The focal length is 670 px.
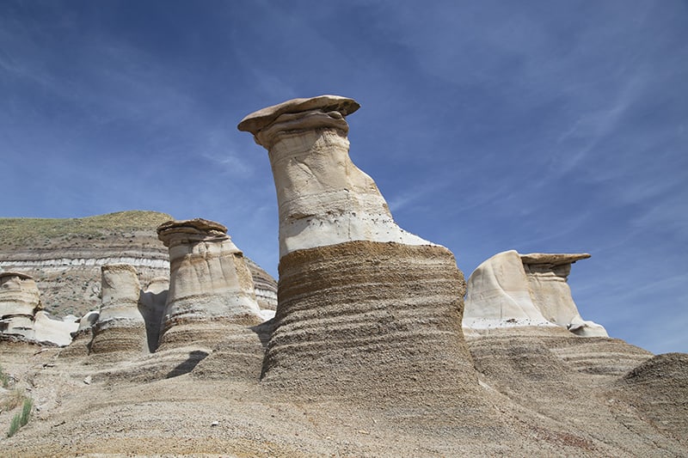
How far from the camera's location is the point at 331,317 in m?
14.6

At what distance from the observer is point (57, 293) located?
5819 cm

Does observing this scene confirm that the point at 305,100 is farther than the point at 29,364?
No

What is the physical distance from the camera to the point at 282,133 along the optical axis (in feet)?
56.4

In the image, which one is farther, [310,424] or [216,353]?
[216,353]

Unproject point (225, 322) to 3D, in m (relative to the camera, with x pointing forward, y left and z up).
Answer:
(25.09, 4.42, -3.51)

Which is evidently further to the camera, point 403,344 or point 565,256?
point 565,256

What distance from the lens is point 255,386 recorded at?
14.3 meters

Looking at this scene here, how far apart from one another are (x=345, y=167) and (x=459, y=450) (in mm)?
7854

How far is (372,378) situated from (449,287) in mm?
2865

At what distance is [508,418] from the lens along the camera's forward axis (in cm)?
1276

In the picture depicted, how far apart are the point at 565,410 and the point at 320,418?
25.2ft

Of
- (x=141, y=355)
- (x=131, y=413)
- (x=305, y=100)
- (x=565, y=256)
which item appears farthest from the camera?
(x=565, y=256)

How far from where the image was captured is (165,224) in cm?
2744

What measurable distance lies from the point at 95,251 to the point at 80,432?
57588 millimetres

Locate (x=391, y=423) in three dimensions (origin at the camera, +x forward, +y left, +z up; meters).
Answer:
(12.39, -0.88, -3.59)

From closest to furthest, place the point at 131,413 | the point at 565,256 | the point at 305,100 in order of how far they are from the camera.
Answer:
the point at 131,413 < the point at 305,100 < the point at 565,256

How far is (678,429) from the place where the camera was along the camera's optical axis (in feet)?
56.8

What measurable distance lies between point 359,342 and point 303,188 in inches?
181

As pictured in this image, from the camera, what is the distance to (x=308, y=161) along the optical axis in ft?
55.6

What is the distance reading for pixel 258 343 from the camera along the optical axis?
16.2 m

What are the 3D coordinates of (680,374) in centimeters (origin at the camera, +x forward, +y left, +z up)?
(1877, -942, -407)

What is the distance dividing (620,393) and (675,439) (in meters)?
2.44
